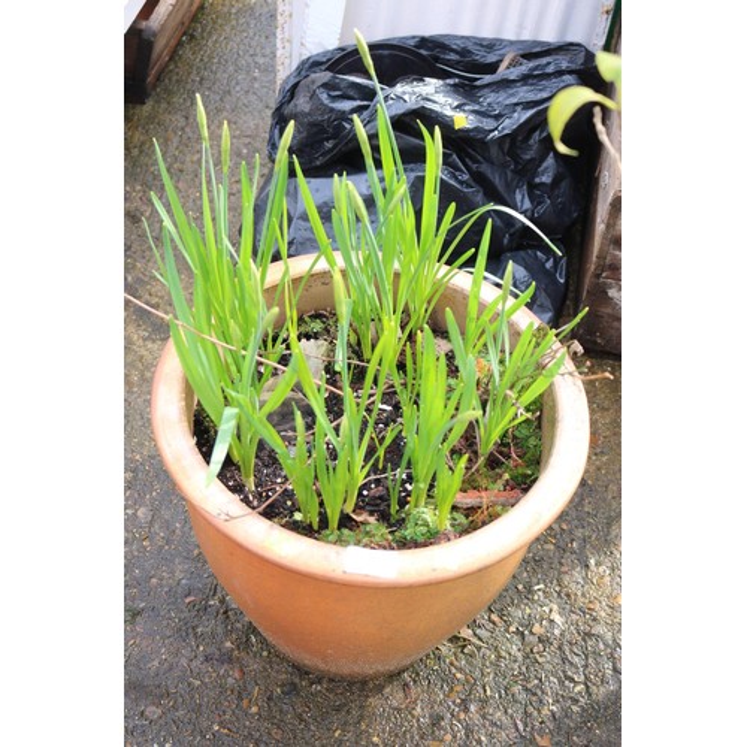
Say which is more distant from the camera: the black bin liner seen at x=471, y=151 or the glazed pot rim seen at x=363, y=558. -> black bin liner
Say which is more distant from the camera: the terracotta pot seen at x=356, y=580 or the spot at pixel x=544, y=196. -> spot at pixel x=544, y=196
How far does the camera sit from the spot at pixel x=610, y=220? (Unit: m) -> 1.676
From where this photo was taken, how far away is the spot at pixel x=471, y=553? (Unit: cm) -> 123.3
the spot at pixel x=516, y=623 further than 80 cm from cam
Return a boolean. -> True
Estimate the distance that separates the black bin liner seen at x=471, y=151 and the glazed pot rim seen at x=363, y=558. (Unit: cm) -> 72.7
